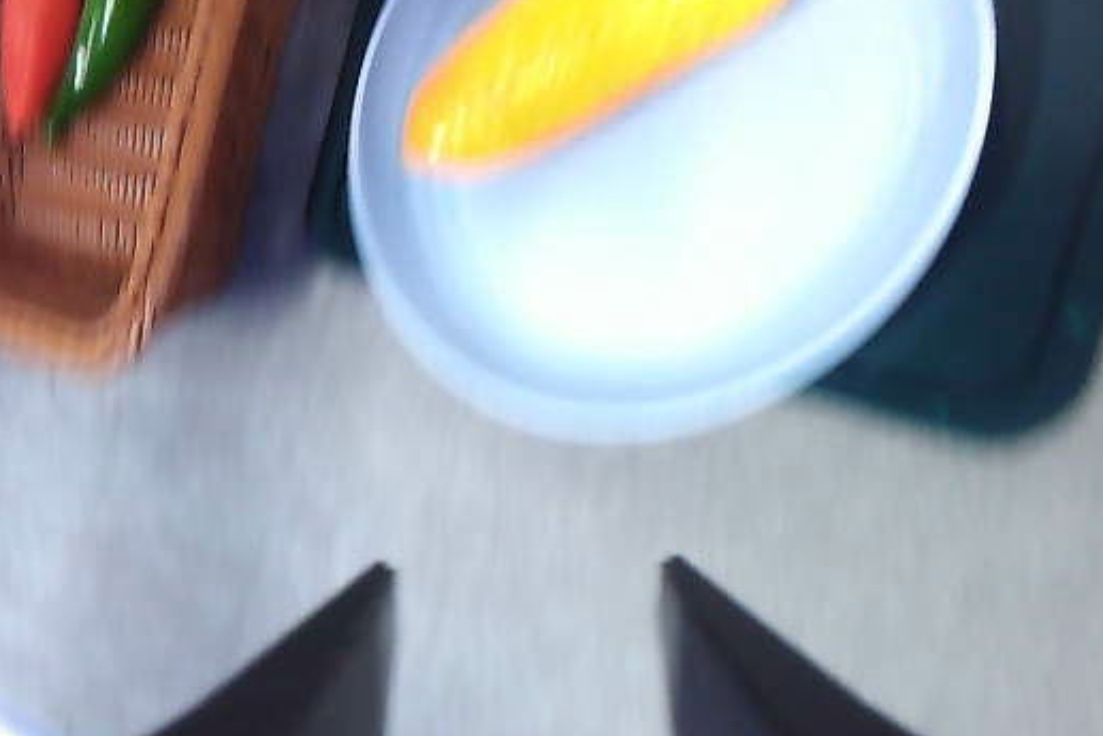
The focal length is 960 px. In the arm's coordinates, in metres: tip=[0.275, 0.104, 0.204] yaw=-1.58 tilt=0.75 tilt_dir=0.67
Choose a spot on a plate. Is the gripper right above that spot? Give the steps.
Plate: pixel (739, 259)
Spot straight below the gripper: (835, 569)
Gap right in the image ~ -0.022 m
Gap up in the image ~ 0.091 m
Image right, in the arm's axes = (cos(yaw), sin(yaw)) = (cos(-1.58), sin(-1.58)) = (-0.009, -1.000)
Image up, in the arm's axes = (-sin(yaw), cos(yaw)) = (1.000, -0.009)
Move = gap right * image right + gap up * image up = -0.022 * (-0.009, -1.000) + 0.091 * (1.000, -0.009) = (0.091, 0.021) m
Goal = tip + move = (0.275, 0.104) + (0.091, 0.021) = (0.366, 0.125) m
Length of the move = sqrt(0.091**2 + 0.021**2) = 0.093 m
Lined up (within 0.02 m)? 0.093 >= 0.02, so no
